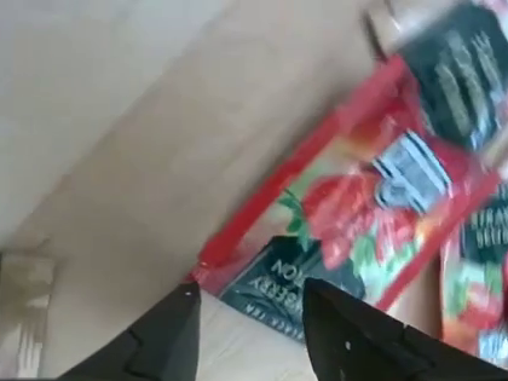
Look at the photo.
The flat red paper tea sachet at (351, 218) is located 3.5 centimetres from the end effector's fingertips.
